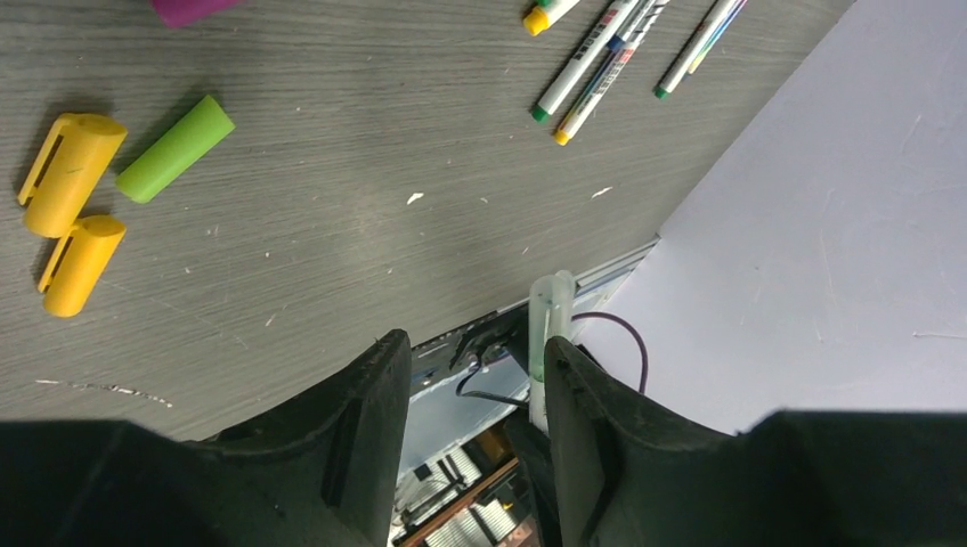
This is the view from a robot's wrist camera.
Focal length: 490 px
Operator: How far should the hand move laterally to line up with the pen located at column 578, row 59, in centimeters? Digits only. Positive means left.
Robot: -5
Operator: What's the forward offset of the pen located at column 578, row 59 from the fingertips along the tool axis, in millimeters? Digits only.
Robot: 174
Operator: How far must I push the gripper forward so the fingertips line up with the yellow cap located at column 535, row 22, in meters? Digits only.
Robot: 0.14
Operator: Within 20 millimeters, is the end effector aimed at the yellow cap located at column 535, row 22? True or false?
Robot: false
